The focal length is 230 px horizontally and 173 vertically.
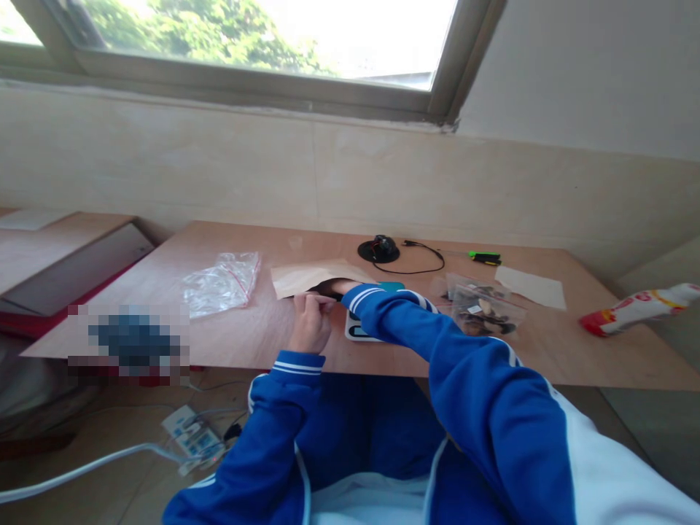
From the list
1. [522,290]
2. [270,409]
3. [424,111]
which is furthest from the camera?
[522,290]

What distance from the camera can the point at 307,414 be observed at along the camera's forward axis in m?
0.303

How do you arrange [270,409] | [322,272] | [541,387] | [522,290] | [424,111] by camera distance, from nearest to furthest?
[541,387] < [270,409] < [322,272] < [424,111] < [522,290]

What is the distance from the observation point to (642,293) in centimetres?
39.1

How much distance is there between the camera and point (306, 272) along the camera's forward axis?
417 mm

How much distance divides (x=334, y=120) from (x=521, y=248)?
0.729 meters

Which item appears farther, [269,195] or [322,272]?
[269,195]

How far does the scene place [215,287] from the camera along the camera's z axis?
0.540 meters

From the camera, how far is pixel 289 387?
11.37 inches

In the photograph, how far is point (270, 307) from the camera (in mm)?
510

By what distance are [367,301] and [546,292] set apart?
0.561 metres

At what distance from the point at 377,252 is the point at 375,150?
0.330 meters

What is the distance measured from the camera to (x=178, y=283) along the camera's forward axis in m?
0.546

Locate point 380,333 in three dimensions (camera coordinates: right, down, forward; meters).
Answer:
(0.041, 0.125, 0.303)

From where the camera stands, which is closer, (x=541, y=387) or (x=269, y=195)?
(x=541, y=387)

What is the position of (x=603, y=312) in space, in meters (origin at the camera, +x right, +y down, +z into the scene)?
(0.533, 0.140, 0.447)

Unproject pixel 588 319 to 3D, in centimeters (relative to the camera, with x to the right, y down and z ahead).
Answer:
(52.9, 16.9, 47.5)

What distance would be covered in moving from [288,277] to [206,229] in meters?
0.508

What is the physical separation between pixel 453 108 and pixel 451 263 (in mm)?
467

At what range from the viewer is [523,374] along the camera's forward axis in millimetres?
189

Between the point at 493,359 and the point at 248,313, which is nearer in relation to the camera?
the point at 493,359

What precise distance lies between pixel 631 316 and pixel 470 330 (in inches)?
11.57

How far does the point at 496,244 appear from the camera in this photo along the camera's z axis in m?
0.740
